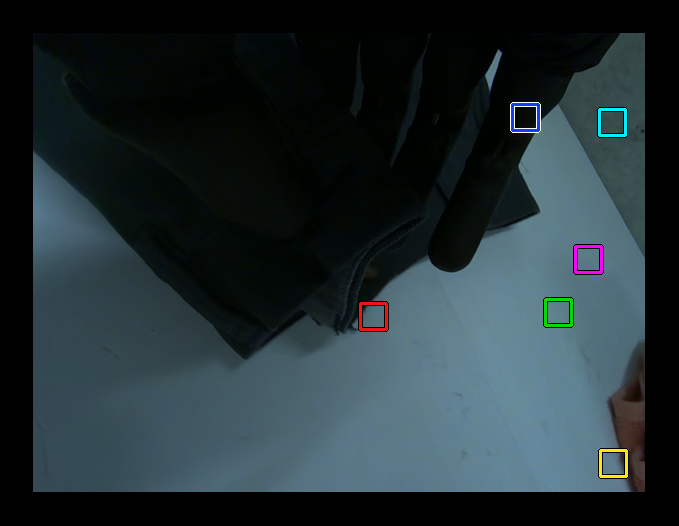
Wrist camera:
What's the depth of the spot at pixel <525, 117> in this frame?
10.5 cm
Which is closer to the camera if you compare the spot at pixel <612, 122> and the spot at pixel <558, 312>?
the spot at pixel <558, 312>
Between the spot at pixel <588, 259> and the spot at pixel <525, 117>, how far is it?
42.7 cm
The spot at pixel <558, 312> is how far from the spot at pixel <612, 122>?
44.4 cm
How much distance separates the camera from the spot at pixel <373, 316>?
22.0 cm
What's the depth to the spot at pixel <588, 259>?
44.9 cm
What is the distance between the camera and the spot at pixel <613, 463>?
31.0 cm
